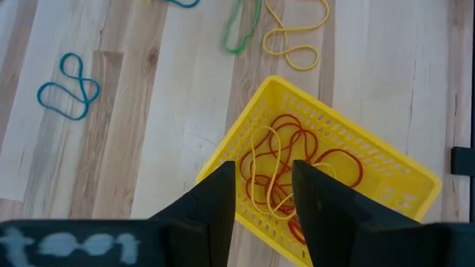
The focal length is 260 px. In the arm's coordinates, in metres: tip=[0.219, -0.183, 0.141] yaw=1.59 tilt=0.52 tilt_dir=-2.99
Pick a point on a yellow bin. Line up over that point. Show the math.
Yellow bin: at (399, 184)
Where the gripper would land: (265, 172)
Gap right in the image ≈ 0.115 m
Gap up in the image ≈ -0.010 m
Image right, in the arm's axes = (cos(yaw), sin(yaw)) = (cos(1.59), sin(1.59)) = (-0.019, 1.000)
Image up, in the arm's axes = (-sin(yaw), cos(yaw)) = (-1.000, -0.019)
Move = gap right * image right + gap up * image up = 0.115 * (-0.019, 1.000) + (-0.010) * (-1.000, -0.019) = (0.008, 0.115) m
Goal = tip + move = (0.219, -0.183) + (0.008, 0.115) = (0.227, -0.068) m
Distance to move = sqrt(0.008^2 + 0.115^2) = 0.115 m
Lined up to begin with (within 0.02 m)? 0.115 >= 0.02, so no
